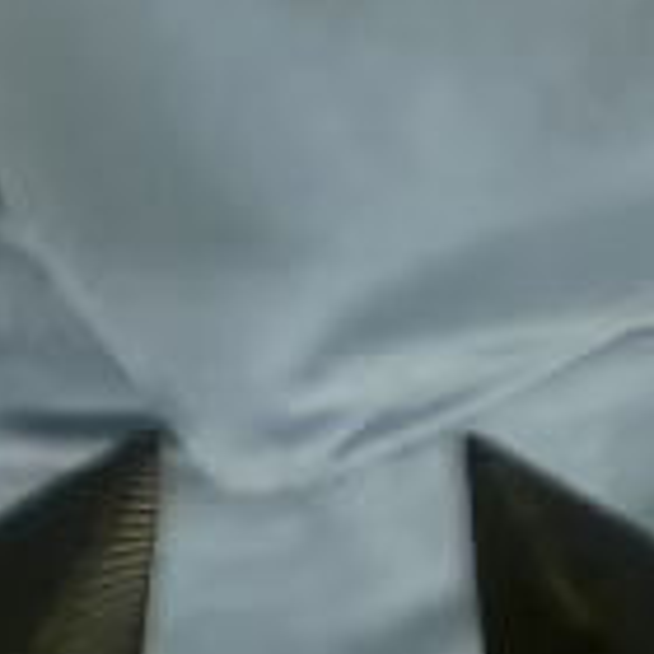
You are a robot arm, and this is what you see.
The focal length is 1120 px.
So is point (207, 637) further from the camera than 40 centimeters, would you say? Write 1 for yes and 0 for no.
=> 0
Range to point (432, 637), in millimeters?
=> 274 millimeters
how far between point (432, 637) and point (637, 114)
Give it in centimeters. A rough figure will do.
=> 13 centimeters
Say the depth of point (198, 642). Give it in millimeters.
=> 253 millimeters
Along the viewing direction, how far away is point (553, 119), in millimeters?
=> 217 millimeters
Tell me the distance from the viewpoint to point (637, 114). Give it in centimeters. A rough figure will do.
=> 22 centimeters
